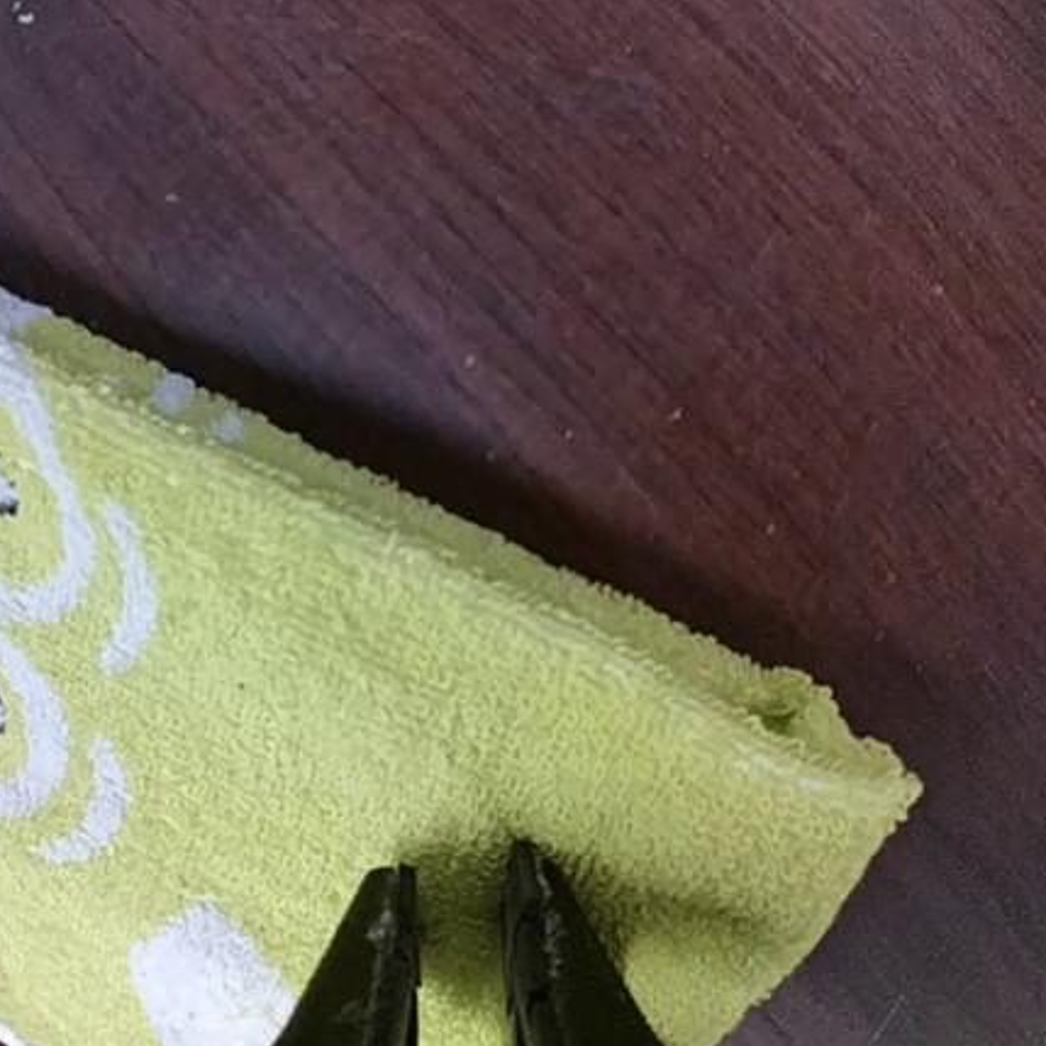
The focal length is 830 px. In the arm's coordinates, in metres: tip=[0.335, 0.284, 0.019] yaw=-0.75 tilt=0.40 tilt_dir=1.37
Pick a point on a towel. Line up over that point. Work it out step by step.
Towel: at (88, 674)
Where the gripper would land: (464, 903)
Gap right in the picture ≈ -0.047 m
Gap up in the picture ≈ 0.029 m
Picture right, in the arm's axes = (cos(yaw), sin(yaw)) = (cos(-0.75), sin(-0.75)) = (0.732, -0.682)
Picture up, in the arm's axes = (-sin(yaw), cos(yaw)) = (0.682, 0.732)
Move = gap right · picture right + gap up · picture up = -0.047 · (0.732, -0.682) + 0.029 · (0.682, 0.732) = (-0.015, 0.053) m
Target = tip + move = (0.335, 0.284) + (-0.015, 0.053) = (0.320, 0.337) m
Length of the move = √((-0.015)² + 0.053²) = 0.055 m
Already lined up (within 0.02 m)? 0.055 ≥ 0.02, so no
